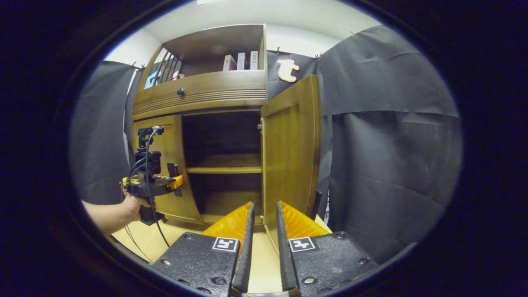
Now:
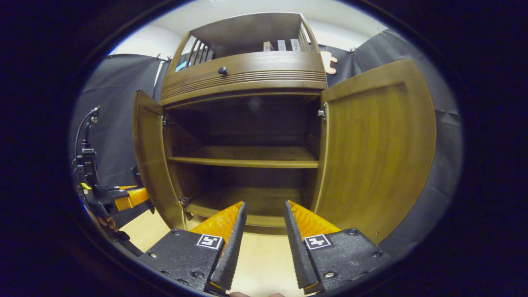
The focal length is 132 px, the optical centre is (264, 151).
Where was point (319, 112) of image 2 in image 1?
[258, 126]
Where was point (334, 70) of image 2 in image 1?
[294, 78]
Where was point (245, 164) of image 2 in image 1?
[201, 171]
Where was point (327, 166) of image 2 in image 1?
[266, 171]
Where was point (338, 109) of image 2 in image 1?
[268, 124]
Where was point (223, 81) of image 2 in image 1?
[181, 101]
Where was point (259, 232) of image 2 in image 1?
hidden
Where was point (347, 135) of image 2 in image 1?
[273, 146]
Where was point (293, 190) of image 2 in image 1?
[252, 192]
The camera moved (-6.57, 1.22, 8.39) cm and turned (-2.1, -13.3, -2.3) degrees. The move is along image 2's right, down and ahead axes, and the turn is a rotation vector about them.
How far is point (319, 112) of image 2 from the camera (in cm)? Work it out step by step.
Same point in image 1: (258, 126)
Lens distortion: too large to triangulate
Estimated depth ≈ 31.8 cm
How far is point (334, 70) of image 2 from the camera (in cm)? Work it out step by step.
Same point in image 1: (294, 78)
Lens distortion: too large to triangulate
Estimated depth ≈ 80.7 cm
